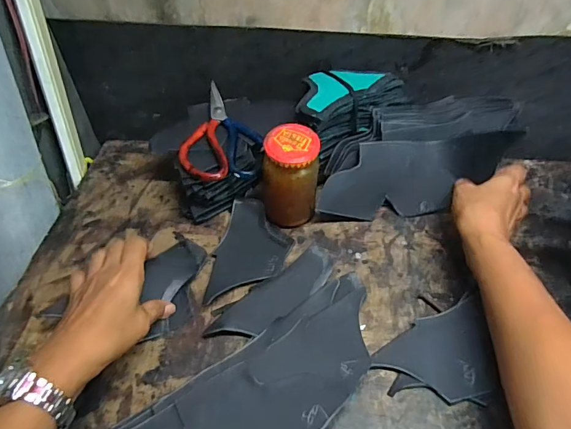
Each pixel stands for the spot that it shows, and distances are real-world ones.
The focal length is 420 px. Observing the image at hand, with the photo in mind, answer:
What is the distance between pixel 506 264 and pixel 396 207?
186 millimetres

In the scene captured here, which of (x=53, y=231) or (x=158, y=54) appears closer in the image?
(x=53, y=231)

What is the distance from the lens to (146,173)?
580 mm

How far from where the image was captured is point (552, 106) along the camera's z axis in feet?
1.862

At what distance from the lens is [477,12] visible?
49.8cm

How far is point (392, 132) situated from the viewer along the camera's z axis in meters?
0.513

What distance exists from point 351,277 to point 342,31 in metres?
0.315

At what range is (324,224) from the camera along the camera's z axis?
515 mm

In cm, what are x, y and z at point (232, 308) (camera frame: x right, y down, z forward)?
(-5.5, 9.7, 43.1)

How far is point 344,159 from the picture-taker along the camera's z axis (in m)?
0.508

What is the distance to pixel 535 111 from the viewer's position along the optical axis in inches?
22.57

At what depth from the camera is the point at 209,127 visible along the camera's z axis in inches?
20.58

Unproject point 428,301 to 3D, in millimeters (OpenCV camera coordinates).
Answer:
(150, 91, 439)

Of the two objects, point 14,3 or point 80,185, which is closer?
point 14,3

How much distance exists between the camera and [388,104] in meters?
0.533

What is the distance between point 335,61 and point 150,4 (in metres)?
0.254

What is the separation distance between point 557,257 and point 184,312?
16.59 inches

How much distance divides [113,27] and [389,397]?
576 mm

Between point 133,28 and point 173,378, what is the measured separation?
18.15 inches

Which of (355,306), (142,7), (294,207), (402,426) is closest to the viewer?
(402,426)

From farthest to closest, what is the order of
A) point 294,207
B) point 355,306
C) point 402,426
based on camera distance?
point 294,207 → point 355,306 → point 402,426

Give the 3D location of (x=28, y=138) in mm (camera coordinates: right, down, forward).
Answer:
(-286, -84, 459)

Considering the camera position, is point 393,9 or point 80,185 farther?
point 80,185
